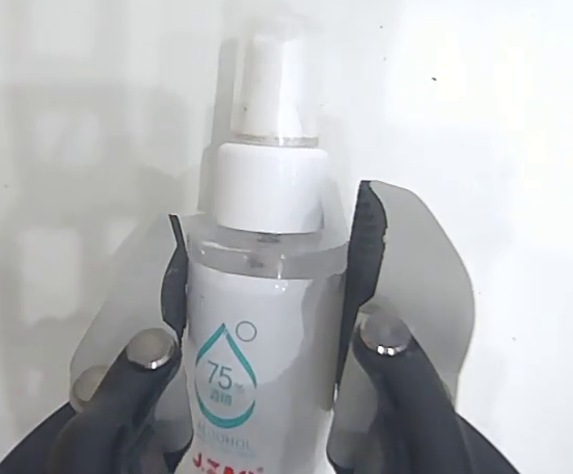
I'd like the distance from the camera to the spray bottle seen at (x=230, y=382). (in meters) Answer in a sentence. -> From where the picture was taken, the spray bottle seen at (x=230, y=382) is about 0.11 m away.
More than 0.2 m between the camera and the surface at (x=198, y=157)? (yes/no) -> No.
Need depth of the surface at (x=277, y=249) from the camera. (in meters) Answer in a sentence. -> The distance from the camera to the surface at (x=277, y=249) comes out to 0.10 m.
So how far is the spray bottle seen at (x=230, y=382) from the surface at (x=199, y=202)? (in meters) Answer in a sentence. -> Taking depth into account, the spray bottle seen at (x=230, y=382) and the surface at (x=199, y=202) are 0.05 m apart.
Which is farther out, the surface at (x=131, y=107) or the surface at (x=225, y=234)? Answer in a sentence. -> Between the surface at (x=131, y=107) and the surface at (x=225, y=234), the greater distance from the camera belongs to the surface at (x=131, y=107).
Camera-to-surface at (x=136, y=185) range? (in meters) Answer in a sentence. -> In camera coordinates, the surface at (x=136, y=185) has a depth of 0.14 m.
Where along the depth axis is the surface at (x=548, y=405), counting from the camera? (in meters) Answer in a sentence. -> The distance from the camera to the surface at (x=548, y=405) comes out to 0.15 m.
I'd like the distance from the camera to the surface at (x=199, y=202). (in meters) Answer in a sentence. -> The z-distance from the camera to the surface at (x=199, y=202) is 0.14 m.
